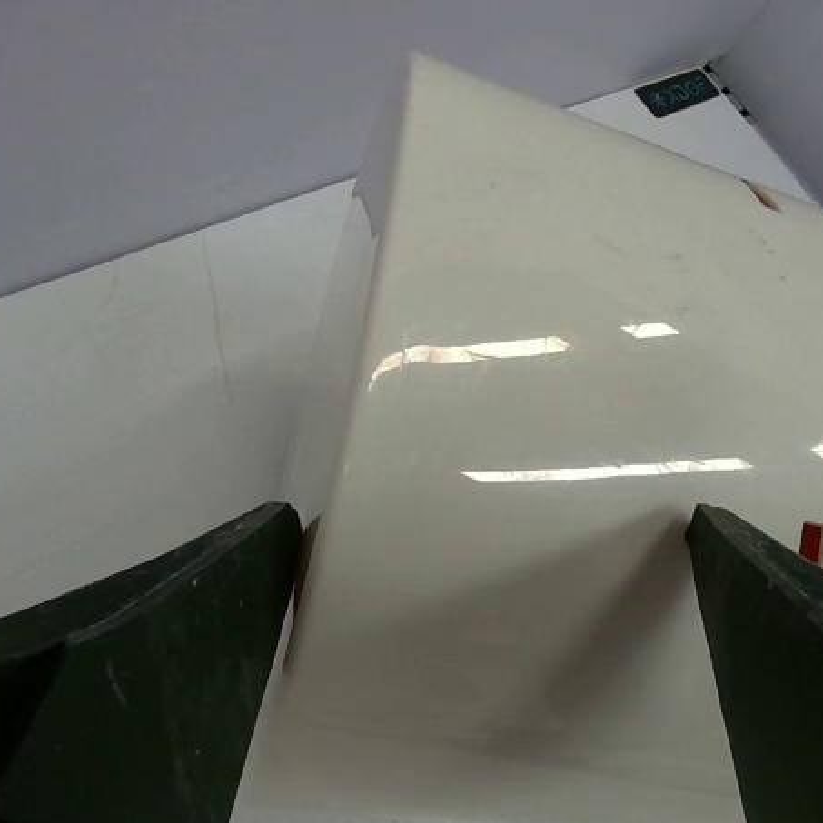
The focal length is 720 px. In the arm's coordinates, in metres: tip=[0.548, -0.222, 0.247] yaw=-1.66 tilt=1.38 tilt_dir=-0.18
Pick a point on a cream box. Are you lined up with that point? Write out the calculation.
Cream box: at (640, 493)
Where the gripper would land if lowered vertically: (491, 523)
Gap right in the picture ≈ 0.026 m
Gap up in the picture ≈ 0.004 m
Picture right, in the arm's axes = (cos(yaw), sin(yaw)) = (cos(-1.66), sin(-1.66)) = (-0.089, -0.996)
Picture up, in the arm's axes = (-sin(yaw), cos(yaw)) = (0.996, -0.089)
Move = gap right × picture right + gap up × picture up = 0.026 × (-0.089, -0.996) + 0.004 × (0.996, -0.089) = (0.002, -0.026) m
Goal = tip + move = (0.548, -0.222) + (0.002, -0.026) = (0.550, -0.248) m
Length of the move = √(0.002² + (-0.026)²) = 0.026 m
Lined up (within 0.02 m)? 0.026 ≥ 0.02, so no
